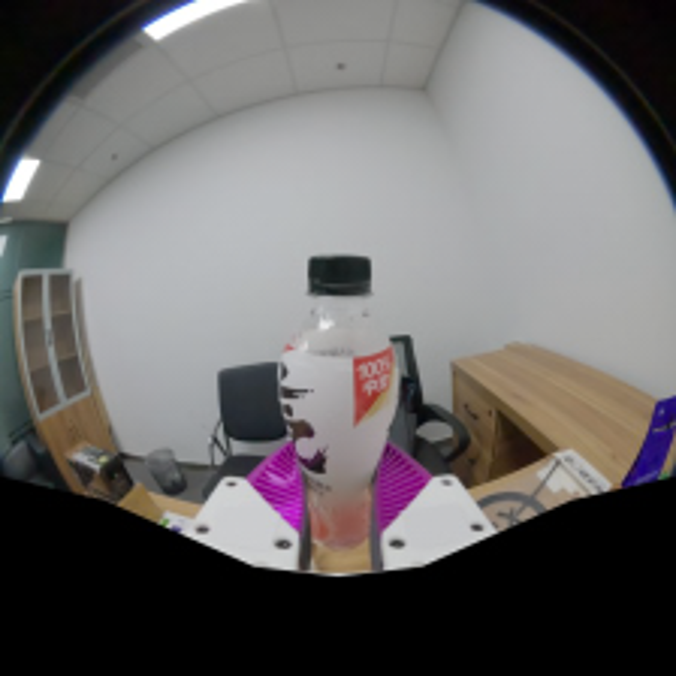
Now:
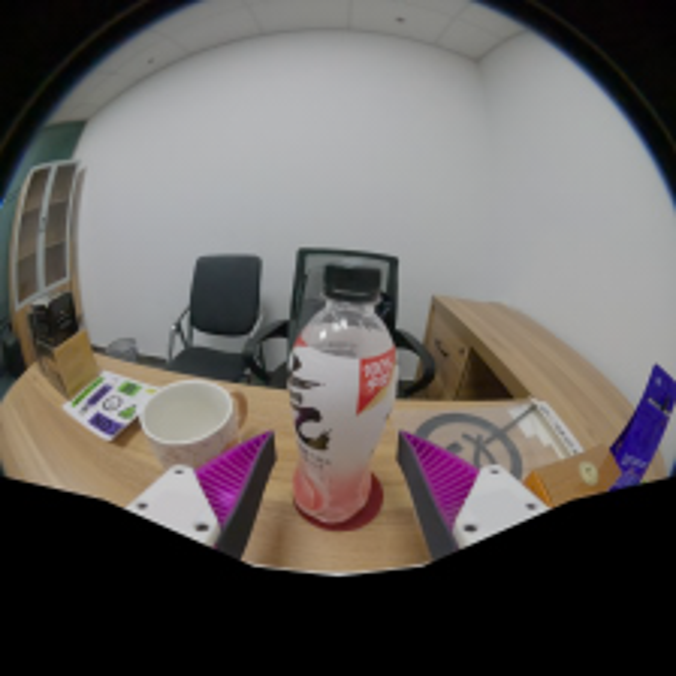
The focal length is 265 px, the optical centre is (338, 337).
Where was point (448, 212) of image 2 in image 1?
[444, 269]
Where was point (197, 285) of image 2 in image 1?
[224, 397]
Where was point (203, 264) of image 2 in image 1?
[226, 376]
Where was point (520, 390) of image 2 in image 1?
[548, 446]
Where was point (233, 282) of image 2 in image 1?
[259, 390]
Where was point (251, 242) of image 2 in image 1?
[268, 348]
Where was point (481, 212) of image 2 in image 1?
[475, 257]
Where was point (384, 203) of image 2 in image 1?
[383, 279]
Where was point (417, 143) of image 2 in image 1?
[398, 207]
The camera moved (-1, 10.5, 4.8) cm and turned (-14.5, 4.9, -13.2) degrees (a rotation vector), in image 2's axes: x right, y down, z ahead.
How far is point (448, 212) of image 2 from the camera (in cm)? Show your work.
Same point in image 1: (444, 269)
Lens distortion: too large to triangulate
Depth ~ 125.6 cm
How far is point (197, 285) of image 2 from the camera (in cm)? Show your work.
Same point in image 1: (224, 397)
Lens distortion: too large to triangulate
Depth ~ 115.1 cm
